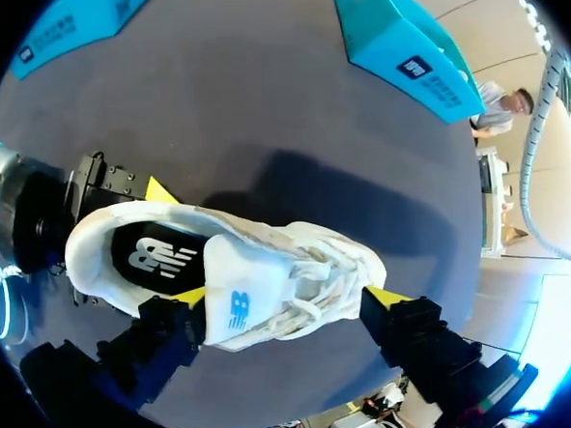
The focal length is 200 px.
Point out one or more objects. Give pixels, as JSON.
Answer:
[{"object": "tongue", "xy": [234, 300]}]

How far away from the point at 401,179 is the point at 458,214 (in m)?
0.28

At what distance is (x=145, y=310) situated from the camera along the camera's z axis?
0.196 ft

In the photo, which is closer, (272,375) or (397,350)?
(397,350)

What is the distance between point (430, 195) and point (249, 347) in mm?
406

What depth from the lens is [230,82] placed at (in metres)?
0.20

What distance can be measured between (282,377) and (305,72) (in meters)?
0.43

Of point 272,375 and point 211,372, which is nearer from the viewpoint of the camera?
point 211,372

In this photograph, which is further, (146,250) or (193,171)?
(193,171)

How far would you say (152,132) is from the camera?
0.572 feet

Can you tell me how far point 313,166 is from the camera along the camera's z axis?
0.783 ft

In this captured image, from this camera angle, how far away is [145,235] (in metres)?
0.14

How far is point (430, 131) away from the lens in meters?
0.35

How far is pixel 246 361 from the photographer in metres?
0.20

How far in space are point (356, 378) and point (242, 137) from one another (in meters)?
0.42

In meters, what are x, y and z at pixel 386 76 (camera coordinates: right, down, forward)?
(0.192, -0.263, 0.288)

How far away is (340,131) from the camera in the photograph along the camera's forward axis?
25.5 centimetres

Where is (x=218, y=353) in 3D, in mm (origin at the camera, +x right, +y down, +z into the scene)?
(-80, 165, 191)
